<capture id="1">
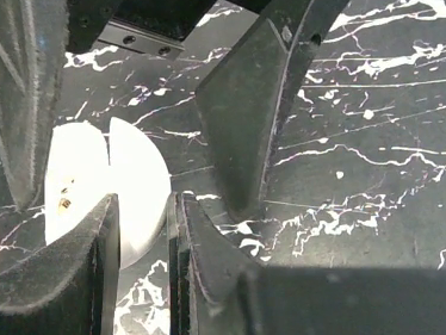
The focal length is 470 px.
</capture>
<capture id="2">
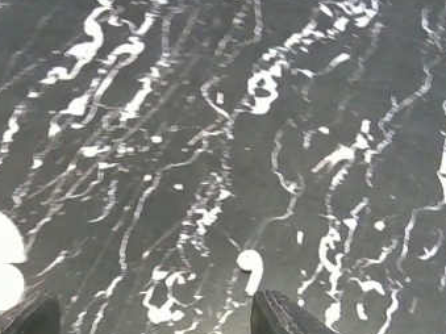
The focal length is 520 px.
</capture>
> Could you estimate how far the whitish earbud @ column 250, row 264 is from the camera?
About 14.9 inches from the camera.
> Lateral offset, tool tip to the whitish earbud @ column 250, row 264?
2.4 inches right.
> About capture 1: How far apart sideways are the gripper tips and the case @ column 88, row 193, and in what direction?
0.7 inches left to line up with the case @ column 88, row 193.
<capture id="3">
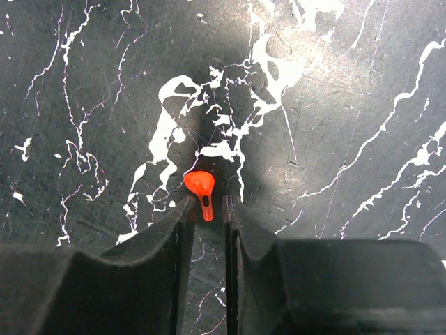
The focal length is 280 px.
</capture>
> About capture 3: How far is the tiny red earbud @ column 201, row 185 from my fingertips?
0.4 inches from the fingertips.
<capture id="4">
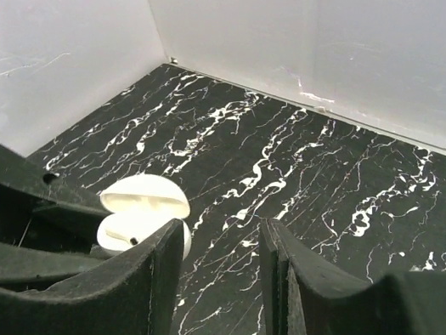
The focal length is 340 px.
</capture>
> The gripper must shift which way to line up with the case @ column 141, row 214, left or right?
My answer: left.
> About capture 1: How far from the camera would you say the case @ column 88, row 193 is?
About 5.9 inches from the camera.
